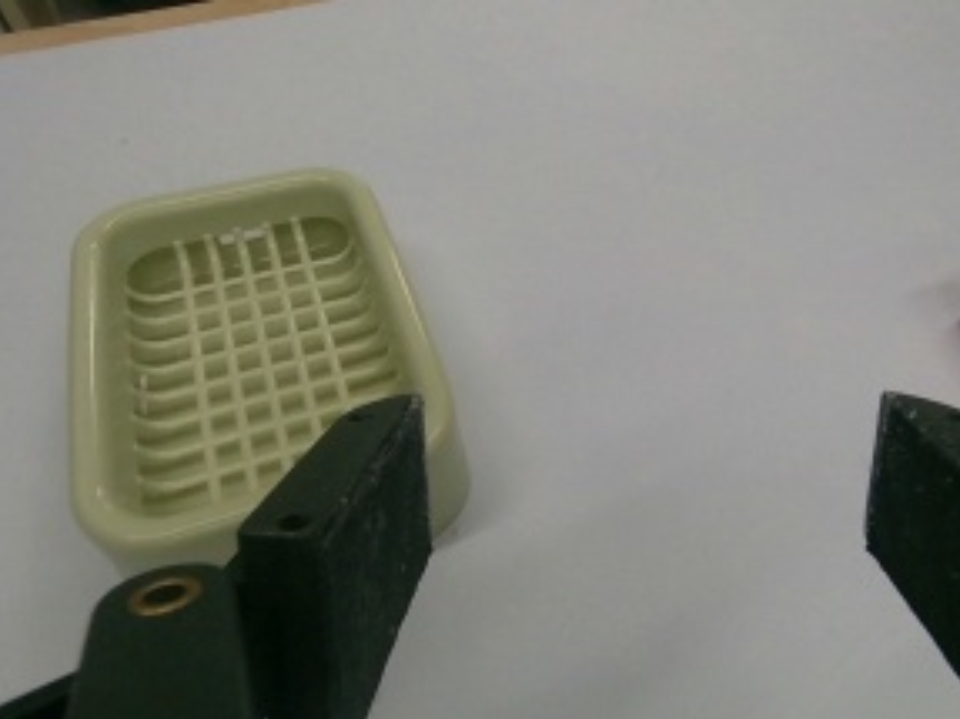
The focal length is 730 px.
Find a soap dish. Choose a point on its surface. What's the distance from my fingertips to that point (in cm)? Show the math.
Where the fingertips would meet: pixel (637, 449), depth ≈ 11.4 cm
Soap dish: pixel (259, 359), depth ≈ 20.6 cm
Ahead = object depth - fingertip depth = 20.6 - 11.4 = 9.2 cm
Right of the fingertips ≈ -9.9 cm
Down from the fingertips ≈ -2.0 cm
Straight-line distance = √(ahead² + right² + down²) = √(9.2² + (-9.9)² + (-2.0)²) = 13.7 cm
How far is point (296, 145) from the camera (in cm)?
29.1
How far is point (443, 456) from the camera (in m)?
0.17
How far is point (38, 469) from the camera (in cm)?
19.5
